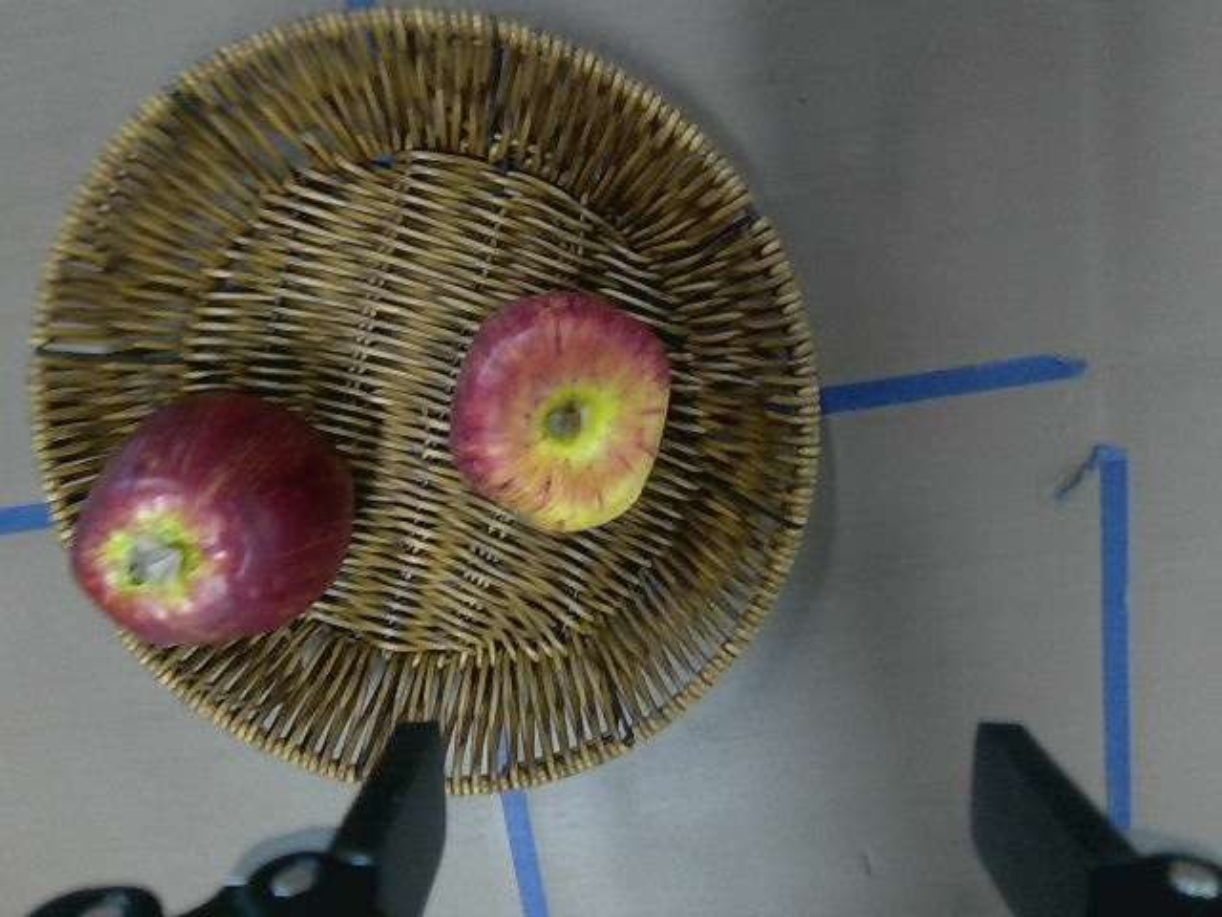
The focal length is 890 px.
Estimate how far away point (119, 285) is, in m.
0.295
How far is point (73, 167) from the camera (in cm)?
30.7
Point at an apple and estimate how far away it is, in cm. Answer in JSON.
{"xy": [214, 526], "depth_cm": 26.3}
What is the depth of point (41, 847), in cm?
37.5
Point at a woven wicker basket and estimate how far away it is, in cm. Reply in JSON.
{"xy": [308, 220], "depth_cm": 30.2}
